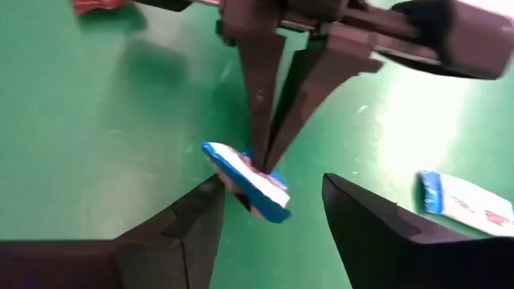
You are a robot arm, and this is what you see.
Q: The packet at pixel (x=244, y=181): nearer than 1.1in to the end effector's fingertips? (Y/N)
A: Y
